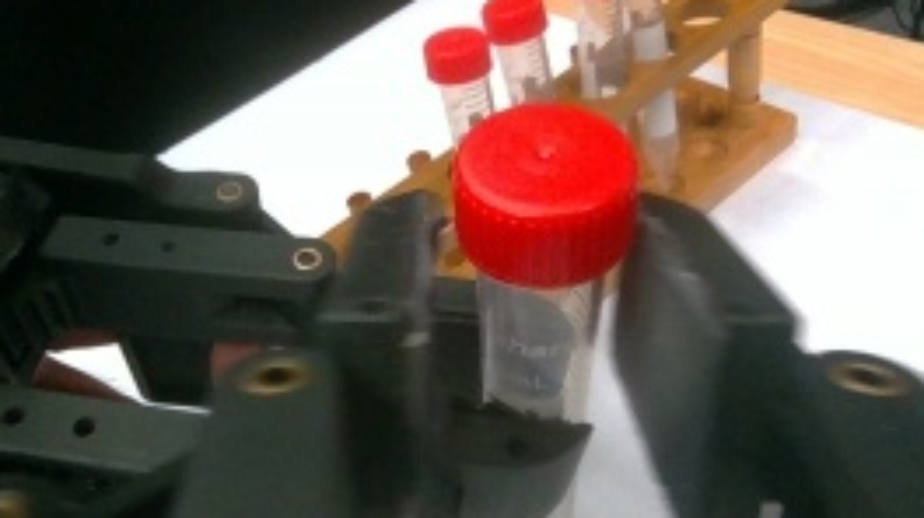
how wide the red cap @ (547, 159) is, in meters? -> about 0.019 meters
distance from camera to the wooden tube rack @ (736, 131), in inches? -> about 13.9 inches
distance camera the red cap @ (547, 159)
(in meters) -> about 0.084 meters
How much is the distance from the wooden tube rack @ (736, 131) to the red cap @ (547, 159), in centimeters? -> about 29.8 centimeters
